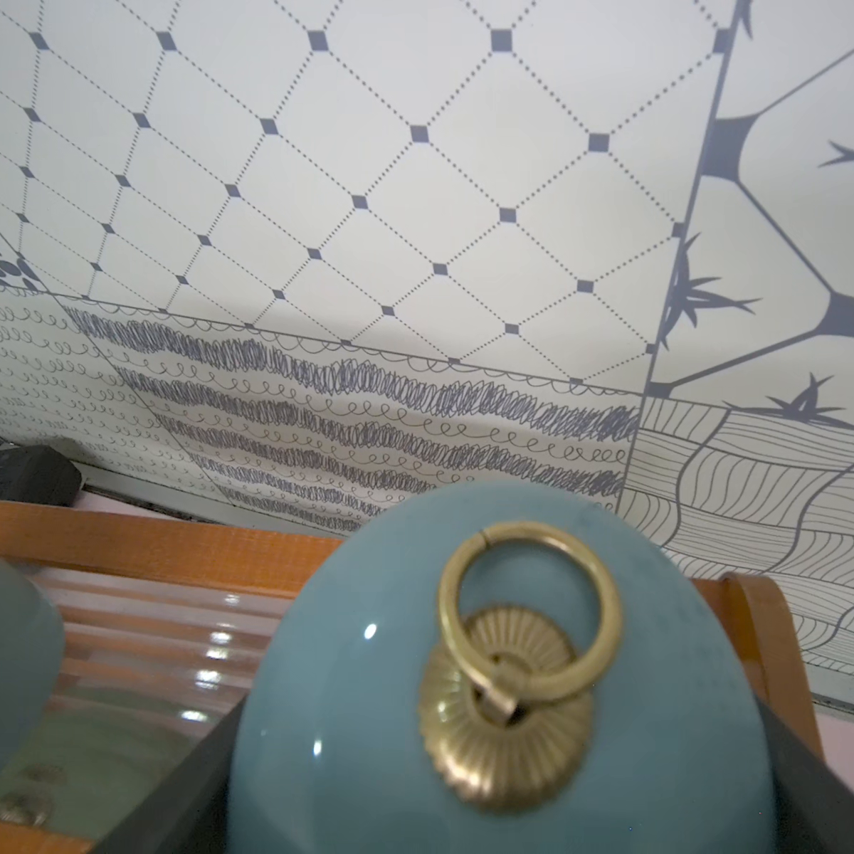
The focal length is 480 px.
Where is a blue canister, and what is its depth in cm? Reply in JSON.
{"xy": [346, 778], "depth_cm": 5.7}
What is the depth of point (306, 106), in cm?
18.9
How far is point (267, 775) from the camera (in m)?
0.06
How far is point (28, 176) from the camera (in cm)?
26.3
